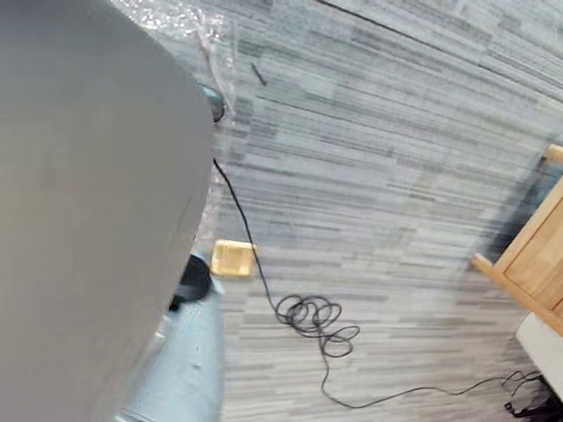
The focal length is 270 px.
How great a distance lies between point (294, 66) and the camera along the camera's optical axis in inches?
23.95

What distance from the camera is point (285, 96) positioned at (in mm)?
619

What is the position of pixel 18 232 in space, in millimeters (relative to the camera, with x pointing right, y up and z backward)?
(-74, -4, -72)

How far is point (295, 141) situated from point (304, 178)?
0.10 metres

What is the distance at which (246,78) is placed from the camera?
58.7 centimetres

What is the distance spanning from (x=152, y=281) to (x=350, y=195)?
26.18 inches

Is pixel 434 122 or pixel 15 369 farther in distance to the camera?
pixel 434 122

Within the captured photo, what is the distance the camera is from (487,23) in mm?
746

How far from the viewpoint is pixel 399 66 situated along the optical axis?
0.68 meters

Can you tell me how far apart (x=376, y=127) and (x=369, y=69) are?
0.458ft

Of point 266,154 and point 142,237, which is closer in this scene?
point 142,237

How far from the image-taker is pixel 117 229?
0.10 meters

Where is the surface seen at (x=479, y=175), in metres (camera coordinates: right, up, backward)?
(0.583, 0.127, -0.823)

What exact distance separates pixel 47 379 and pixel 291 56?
0.67 m

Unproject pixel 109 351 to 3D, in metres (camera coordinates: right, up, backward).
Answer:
(-0.074, -0.055, -0.109)

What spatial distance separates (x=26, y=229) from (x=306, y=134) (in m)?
0.63

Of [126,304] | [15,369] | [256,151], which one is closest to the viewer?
[15,369]

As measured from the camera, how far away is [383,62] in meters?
0.67

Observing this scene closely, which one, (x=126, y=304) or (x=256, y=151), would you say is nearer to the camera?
(x=126, y=304)

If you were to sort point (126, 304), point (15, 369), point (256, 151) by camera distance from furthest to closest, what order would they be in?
1. point (256, 151)
2. point (126, 304)
3. point (15, 369)

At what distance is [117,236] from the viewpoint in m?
0.10

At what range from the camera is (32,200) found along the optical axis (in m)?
0.10

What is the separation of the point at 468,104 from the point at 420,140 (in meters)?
0.18
